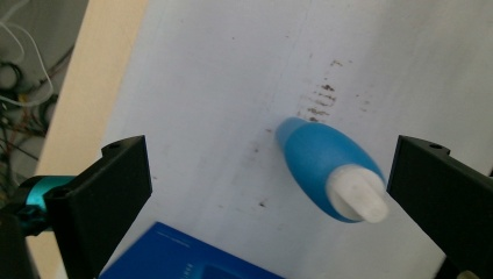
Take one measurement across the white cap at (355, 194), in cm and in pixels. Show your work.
Actual size: about 3.4 cm
Opposite edges: (351, 164), (360, 220)
Size in pixels = sqrt((360 - 351)^2 + (220 - 164)^2) = 57 px
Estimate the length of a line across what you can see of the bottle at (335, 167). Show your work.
Actual size: about 4.9 cm
Opposite edges: (308, 195), (357, 146)
Size in pixels = sqrt((357 - 308)^2 + (195 - 146)^2) = 69 px
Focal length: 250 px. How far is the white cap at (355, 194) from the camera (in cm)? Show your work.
Depth = focal length * actual size / size in pixels = 250 * 3.4 / 57 = 14.9 cm
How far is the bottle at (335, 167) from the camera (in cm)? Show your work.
Depth = focal length * actual size / size in pixels = 250 * 4.9 / 69 = 17.8 cm
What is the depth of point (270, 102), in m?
0.338
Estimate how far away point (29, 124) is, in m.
1.124
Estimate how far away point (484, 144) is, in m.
0.326
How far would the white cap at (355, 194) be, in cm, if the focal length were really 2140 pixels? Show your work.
Depth = focal length * actual size / size in pixels = 2140 * 3.4 / 57 = 127.6 cm
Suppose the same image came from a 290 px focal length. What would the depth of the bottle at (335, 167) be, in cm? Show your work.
Depth = focal length * actual size / size in pixels = 290 * 4.9 / 69 = 20.6 cm
